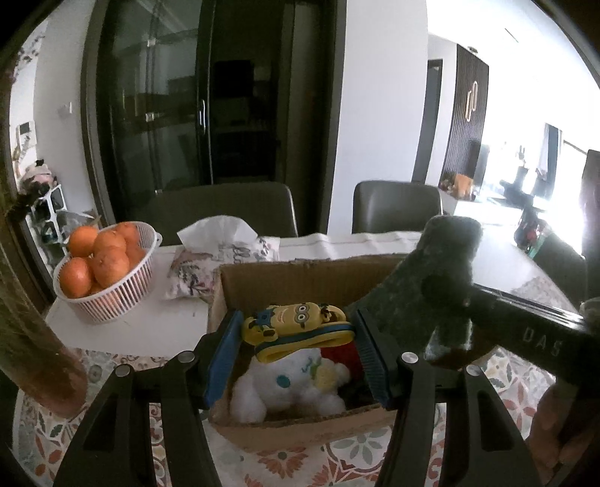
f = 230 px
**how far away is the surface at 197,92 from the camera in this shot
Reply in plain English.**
Roughly 0.960 m from the viewpoint.

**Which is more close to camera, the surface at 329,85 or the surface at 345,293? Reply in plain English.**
Going with the surface at 345,293.

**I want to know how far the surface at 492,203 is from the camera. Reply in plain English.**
2.241 m or so.

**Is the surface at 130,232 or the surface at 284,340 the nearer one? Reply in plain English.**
The surface at 284,340, by the look of it.

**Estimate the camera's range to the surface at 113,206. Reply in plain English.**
Its depth is about 1.214 m.

